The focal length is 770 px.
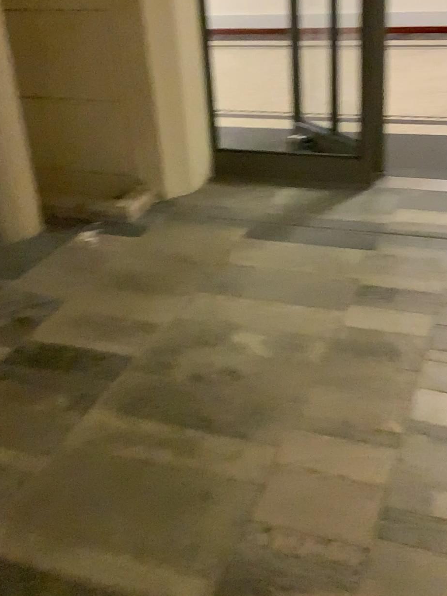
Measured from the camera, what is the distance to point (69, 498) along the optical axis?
205cm

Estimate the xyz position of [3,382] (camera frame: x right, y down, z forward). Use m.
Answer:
(-0.71, 0.27, 2.55)

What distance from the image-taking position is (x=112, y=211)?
3.67 metres

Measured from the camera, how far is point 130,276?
3144 mm

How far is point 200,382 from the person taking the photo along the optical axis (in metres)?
2.46

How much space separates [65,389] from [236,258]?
1.01m

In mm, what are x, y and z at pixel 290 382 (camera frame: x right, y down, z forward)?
(210, 259, 2429)

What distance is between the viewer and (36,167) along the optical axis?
4051mm

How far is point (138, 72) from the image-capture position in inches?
141

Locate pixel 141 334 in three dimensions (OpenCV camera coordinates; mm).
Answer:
(-284, 127, 2733)

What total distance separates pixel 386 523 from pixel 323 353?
2.47 ft

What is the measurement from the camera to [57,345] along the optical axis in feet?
8.92

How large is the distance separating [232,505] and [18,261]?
1788 mm

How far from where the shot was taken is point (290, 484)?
6.68 ft

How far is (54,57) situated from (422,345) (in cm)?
232

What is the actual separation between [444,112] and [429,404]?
299 centimetres

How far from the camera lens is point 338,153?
3.96m

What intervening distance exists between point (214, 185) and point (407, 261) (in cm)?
125
